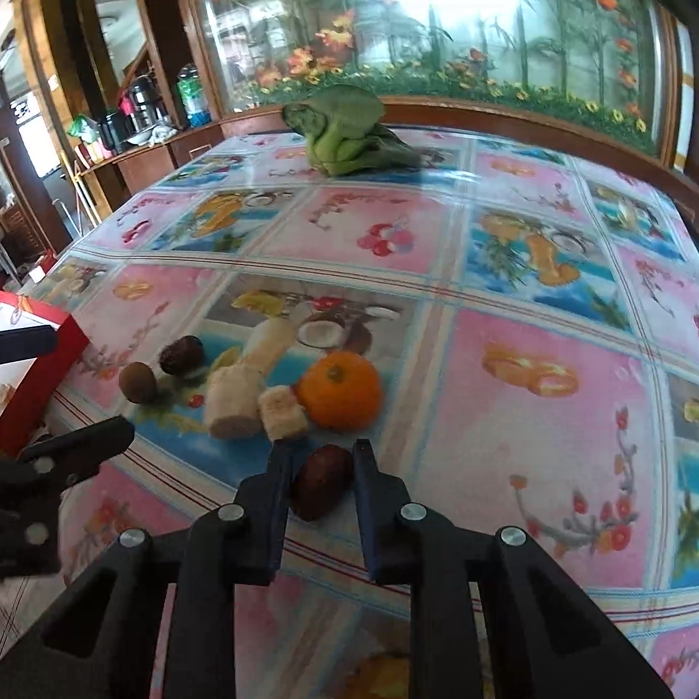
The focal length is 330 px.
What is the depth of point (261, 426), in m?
0.13
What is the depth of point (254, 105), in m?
1.01
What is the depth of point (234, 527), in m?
0.07
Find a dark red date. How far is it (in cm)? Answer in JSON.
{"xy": [323, 482], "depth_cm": 10.9}
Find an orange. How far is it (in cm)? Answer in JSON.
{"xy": [340, 390], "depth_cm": 11.9}
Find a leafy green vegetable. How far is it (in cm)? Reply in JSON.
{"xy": [344, 135], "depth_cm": 27.1}
